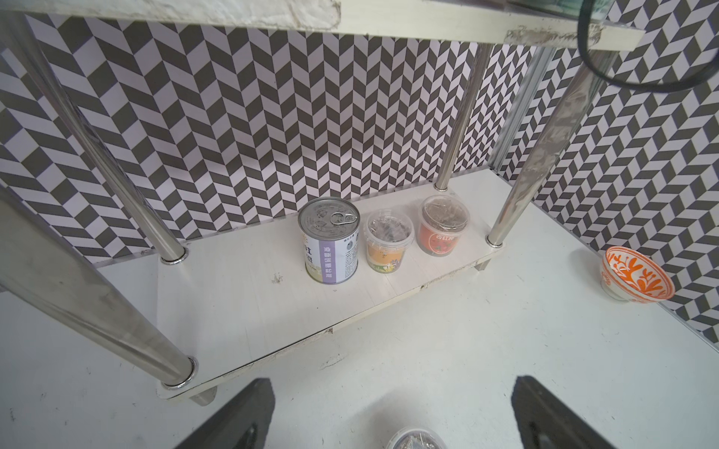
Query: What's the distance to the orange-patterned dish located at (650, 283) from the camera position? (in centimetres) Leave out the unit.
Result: 46.6
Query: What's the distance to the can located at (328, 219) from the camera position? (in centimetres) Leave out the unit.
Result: 30.8
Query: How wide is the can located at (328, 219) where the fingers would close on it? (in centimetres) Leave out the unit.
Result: 6.5
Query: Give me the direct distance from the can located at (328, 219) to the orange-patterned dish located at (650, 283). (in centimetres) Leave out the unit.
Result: 59.2
